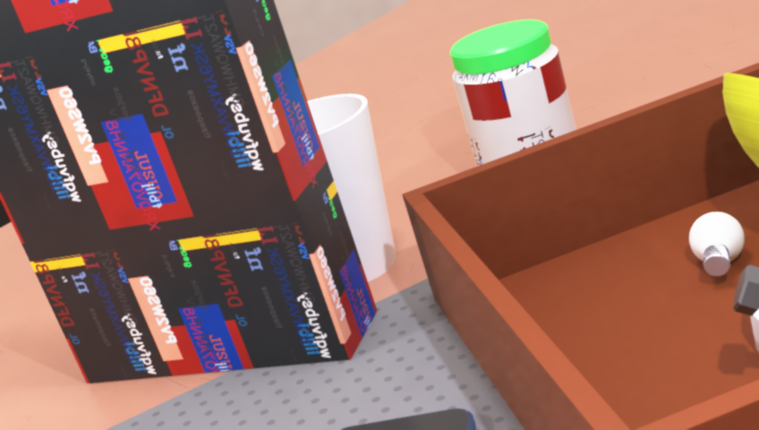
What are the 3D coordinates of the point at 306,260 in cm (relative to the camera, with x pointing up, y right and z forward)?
(-2.6, -4.2, 60.4)

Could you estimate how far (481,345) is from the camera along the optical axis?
1.818 ft

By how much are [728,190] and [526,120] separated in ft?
0.466

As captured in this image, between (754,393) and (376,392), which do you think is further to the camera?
(376,392)

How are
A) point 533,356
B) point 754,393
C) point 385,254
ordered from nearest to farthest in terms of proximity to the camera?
point 754,393 → point 533,356 → point 385,254

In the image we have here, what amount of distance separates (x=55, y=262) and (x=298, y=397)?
0.590 ft

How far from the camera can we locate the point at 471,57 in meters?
0.726

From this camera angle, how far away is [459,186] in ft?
2.079

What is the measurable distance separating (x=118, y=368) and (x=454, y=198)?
0.245m

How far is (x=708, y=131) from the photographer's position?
0.660m

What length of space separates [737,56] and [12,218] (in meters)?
0.606

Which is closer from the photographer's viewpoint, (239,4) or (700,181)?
(239,4)

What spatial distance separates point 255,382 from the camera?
25.11 inches

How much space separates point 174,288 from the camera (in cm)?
64.2

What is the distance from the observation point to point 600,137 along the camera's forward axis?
25.36 inches

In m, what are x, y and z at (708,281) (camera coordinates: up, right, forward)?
(-0.037, 0.182, 0.586)

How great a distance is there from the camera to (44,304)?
855 millimetres
